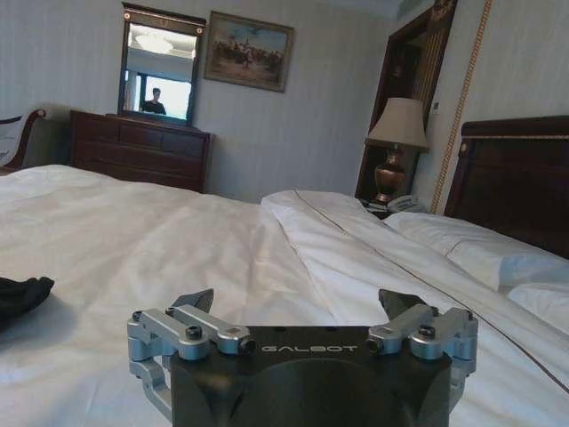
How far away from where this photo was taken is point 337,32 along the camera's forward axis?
11.198 feet

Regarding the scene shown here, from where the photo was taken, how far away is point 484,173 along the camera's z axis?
1.759 m

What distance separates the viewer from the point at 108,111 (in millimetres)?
3346

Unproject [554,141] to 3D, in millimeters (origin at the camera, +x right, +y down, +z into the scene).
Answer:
(1097, -294, 1385)

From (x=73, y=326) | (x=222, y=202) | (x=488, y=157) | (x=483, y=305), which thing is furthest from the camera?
(x=488, y=157)

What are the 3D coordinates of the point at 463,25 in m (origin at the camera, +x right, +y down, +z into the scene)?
(1.170, -1.216, 2.210)

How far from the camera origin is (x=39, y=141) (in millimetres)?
2788

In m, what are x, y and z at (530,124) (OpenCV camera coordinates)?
(1.079, -0.390, 1.492)

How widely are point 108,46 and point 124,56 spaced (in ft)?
0.567

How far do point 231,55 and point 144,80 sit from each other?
865 millimetres

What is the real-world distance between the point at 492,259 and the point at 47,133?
10.543 feet

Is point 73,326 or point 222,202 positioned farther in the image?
point 222,202

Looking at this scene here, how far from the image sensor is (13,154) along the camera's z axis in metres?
2.671

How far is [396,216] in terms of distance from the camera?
5.766 feet

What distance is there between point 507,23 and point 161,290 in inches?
85.54

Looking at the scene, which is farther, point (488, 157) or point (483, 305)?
point (488, 157)

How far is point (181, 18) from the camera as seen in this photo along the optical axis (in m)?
3.180

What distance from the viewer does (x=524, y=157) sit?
1.520 m

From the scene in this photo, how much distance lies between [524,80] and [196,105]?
2.708 m

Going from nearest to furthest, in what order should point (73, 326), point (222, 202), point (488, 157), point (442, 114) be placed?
point (73, 326)
point (222, 202)
point (488, 157)
point (442, 114)

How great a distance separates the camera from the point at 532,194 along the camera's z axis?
146.1cm

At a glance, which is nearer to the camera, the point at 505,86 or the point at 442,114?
the point at 505,86

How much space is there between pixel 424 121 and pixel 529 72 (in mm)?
894
